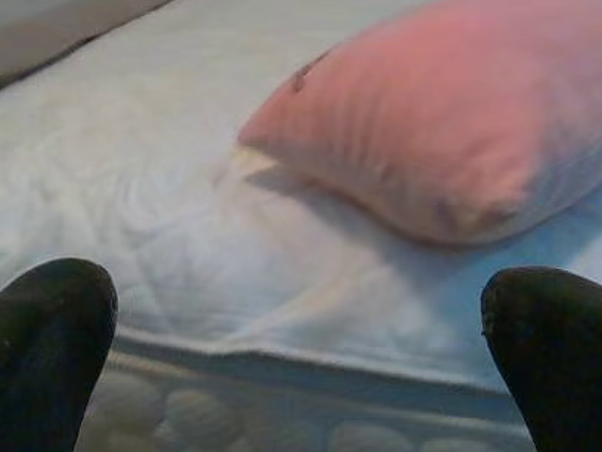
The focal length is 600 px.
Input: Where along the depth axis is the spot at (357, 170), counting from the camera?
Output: Around 16.9 in.
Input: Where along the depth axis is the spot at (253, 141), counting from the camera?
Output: Around 20.2 in.
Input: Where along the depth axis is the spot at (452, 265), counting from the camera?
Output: Around 17.5 in.
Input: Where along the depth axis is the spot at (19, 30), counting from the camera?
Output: Around 32.2 in.
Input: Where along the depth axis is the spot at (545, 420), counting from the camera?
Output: Around 3.5 in.
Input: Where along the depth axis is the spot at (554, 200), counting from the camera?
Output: Around 16.0 in.
